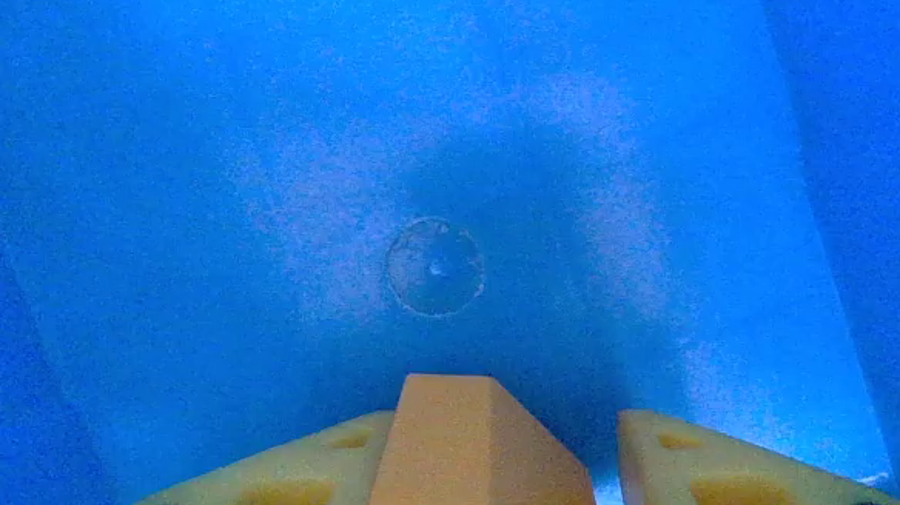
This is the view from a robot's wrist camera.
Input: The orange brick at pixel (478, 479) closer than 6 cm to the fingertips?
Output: yep
